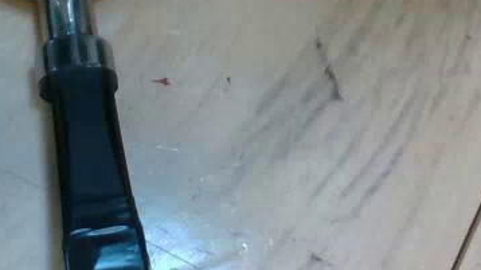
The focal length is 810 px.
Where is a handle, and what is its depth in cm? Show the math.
Position in the image: (102, 229)
Edges: (61, 183), (127, 171)
Size in the image = √((127 - 61)² + (183 - 171)²) = 67 px
Actual size ≈ 2.1 cm
Distance from the camera = focal length × actual size / size in the image = 810 × 2.1 / 67 = 25.4 cm
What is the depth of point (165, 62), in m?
0.29
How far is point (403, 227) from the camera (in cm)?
29.0
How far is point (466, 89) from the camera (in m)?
0.30
